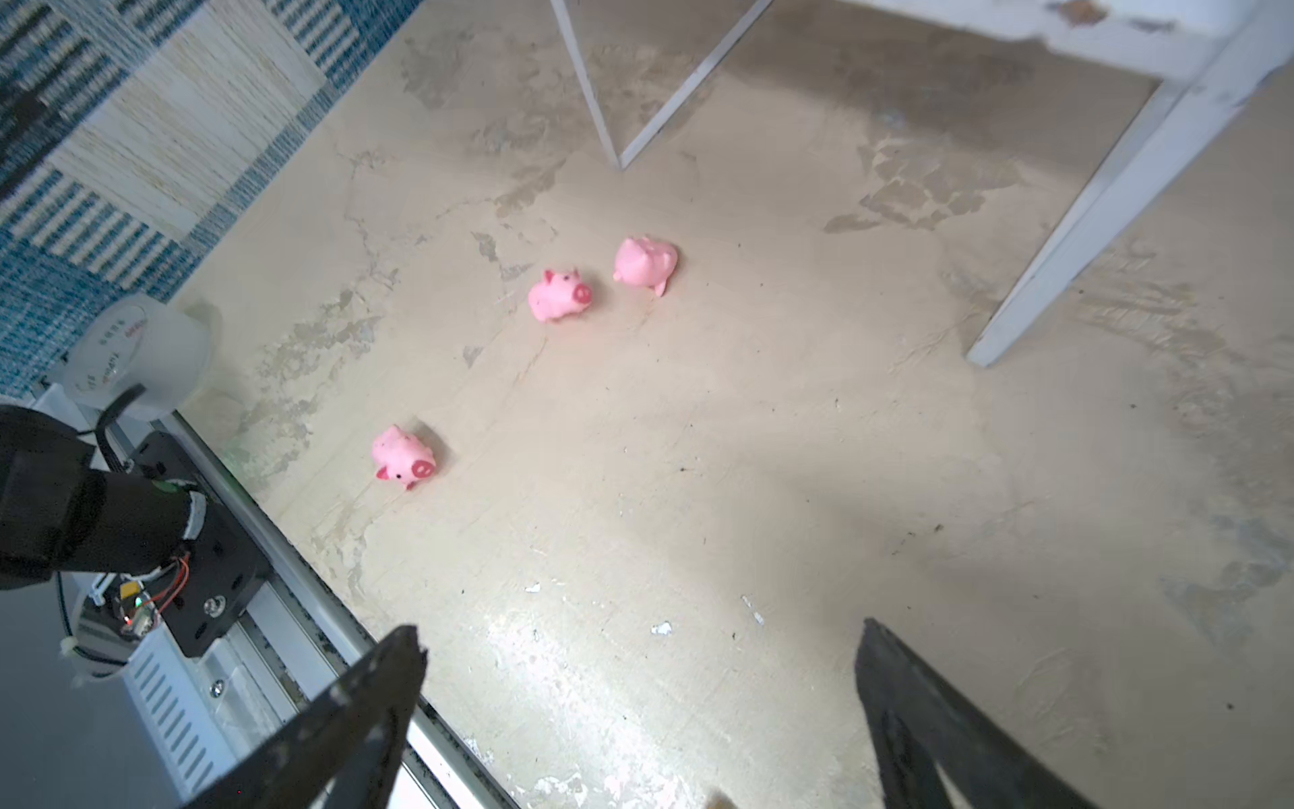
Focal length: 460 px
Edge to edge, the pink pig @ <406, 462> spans 39 mm.
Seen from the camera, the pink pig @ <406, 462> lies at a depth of 295 mm.
